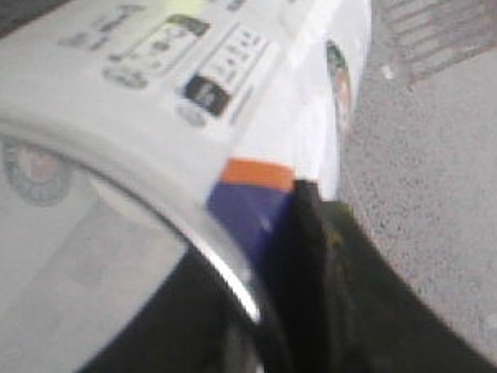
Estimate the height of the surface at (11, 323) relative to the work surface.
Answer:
32 mm.
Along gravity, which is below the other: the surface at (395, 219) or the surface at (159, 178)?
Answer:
The surface at (395, 219).
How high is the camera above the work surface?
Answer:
157 mm.
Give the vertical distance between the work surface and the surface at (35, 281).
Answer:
33 mm.
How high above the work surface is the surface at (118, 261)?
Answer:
43 mm.
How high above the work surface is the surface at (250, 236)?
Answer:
99 mm.
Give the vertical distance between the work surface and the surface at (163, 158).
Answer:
95 mm.
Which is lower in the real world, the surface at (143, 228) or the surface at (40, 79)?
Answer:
The surface at (143, 228).
